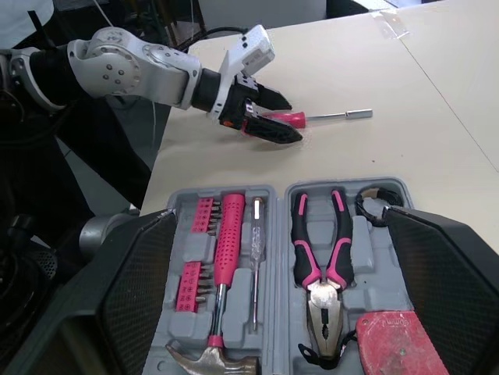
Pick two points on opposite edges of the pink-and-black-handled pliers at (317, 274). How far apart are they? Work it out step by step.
Actual span ~ 4.9 cm
Edge pixels: (294, 275), (353, 273)
Apparent span = sqrt((353 - 294)**2 + (275 - 273)**2) = 59 px
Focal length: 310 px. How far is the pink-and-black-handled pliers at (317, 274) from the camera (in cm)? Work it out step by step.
Distance from the camera = focal length * actual span / apparent span = 310 * 4.9 / 59 = 25.7 cm
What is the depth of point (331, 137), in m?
0.39
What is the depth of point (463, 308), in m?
0.06
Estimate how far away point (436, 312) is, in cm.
7.4
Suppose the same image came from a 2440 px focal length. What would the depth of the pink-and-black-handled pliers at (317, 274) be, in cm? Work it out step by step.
Distance from the camera = focal length * actual span / apparent span = 2440 * 4.9 / 59 = 202.6 cm
